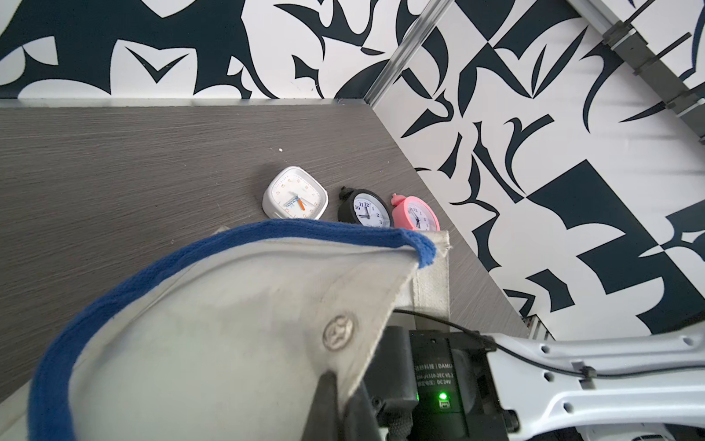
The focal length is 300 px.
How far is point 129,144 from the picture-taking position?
39.1 centimetres

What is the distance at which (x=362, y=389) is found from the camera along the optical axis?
0.285 ft

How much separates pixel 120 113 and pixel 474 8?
29.44 inches

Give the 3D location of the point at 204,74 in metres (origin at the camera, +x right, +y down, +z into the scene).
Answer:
(-0.258, -0.237, 0.502)

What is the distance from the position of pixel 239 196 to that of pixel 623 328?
2.768 ft

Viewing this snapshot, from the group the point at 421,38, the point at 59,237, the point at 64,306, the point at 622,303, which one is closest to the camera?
the point at 64,306

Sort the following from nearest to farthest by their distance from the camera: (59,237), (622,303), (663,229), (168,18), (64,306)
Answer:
(64,306), (59,237), (168,18), (663,229), (622,303)

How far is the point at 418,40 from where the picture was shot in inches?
31.00

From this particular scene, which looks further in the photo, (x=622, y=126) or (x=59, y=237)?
(x=622, y=126)

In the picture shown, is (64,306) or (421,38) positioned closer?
(64,306)

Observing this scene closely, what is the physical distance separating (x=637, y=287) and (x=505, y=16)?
1.991 ft

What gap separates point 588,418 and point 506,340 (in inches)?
2.37

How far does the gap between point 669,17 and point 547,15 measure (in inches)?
7.19

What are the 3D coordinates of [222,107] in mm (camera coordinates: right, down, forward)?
(-238, -193, 530)

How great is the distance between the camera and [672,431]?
0.217 m

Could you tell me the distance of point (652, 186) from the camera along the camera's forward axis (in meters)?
0.599

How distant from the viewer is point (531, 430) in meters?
0.187

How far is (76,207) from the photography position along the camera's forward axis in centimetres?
31.4

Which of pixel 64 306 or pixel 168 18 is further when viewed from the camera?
pixel 168 18

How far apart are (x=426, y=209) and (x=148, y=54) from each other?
57.0 centimetres

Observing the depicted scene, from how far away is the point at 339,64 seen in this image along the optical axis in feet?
2.351

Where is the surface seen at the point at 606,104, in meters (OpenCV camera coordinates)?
(0.493, -0.210, 0.611)

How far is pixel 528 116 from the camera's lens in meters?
0.693
